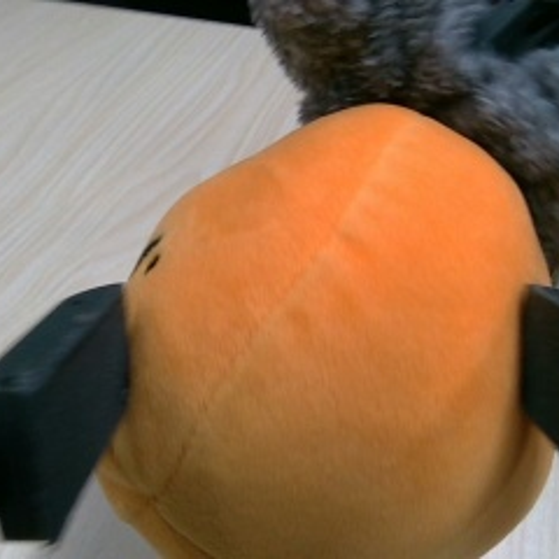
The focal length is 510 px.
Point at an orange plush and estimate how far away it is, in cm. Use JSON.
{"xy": [327, 436], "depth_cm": 7.7}
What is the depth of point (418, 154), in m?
0.108
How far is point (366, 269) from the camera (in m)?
0.098
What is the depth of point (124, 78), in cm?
37.3
